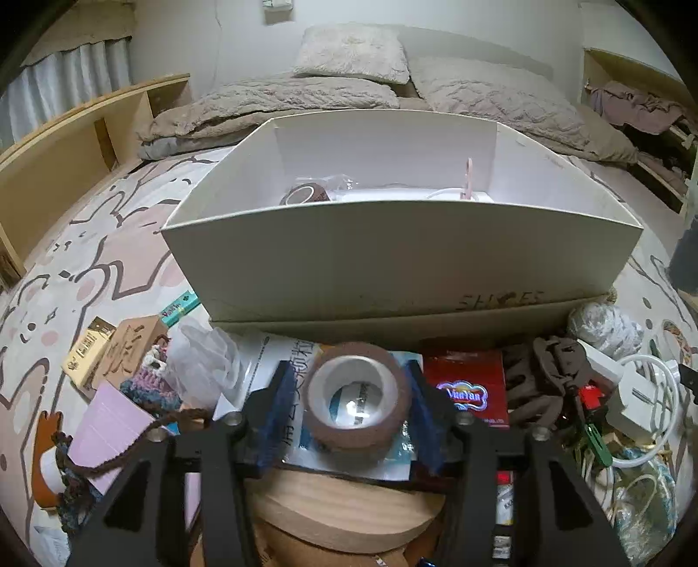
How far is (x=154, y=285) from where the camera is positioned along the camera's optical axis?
25.9 cm

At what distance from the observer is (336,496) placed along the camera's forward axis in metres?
0.086

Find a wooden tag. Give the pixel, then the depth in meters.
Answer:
[126,349], 0.161 meters

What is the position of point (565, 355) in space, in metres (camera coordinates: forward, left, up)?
(0.121, -0.134, -0.034)

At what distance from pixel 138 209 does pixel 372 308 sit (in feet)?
1.751

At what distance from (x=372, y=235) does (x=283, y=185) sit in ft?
0.912

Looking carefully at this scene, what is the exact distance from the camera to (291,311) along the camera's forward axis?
146mm

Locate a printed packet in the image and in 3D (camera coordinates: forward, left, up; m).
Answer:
[301, 362], at (0.133, 0.023, -0.032)

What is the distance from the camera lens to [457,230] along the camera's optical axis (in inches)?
4.25

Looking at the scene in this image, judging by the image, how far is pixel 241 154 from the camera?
0.647 feet

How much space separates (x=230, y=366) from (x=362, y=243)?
0.292ft

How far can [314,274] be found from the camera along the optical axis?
0.127 metres

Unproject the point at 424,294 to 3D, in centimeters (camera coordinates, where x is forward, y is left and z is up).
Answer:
(13.8, -4.1, 0.3)

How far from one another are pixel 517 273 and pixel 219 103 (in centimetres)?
84.8

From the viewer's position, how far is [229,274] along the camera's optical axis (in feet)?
0.409

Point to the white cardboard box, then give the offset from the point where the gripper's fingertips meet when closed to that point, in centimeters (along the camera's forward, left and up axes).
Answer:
(392, 257), offset (-1.1, -2.1, 5.4)

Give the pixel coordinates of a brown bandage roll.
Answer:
(354, 440)

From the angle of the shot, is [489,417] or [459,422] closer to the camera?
[459,422]

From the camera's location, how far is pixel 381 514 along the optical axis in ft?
0.265

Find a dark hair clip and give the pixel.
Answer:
(541, 370)

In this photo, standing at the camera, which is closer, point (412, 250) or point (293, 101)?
point (412, 250)

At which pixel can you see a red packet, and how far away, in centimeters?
(467,384), 13.7 centimeters

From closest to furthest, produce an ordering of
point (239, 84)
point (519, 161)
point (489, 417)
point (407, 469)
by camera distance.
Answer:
1. point (407, 469)
2. point (489, 417)
3. point (519, 161)
4. point (239, 84)
